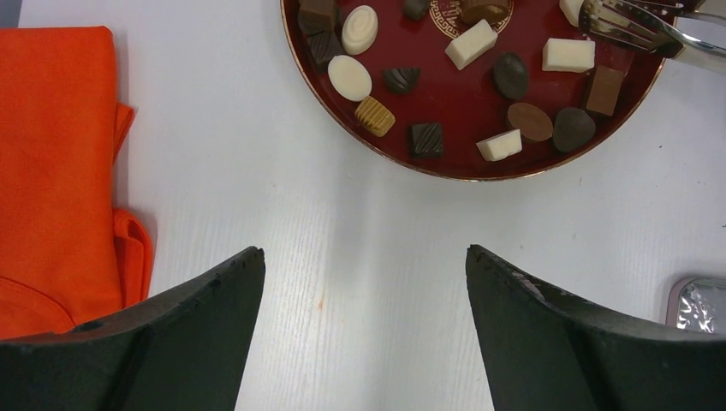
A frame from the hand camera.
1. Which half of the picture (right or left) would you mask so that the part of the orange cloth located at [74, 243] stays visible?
right
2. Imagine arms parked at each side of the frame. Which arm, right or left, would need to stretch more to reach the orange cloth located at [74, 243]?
right
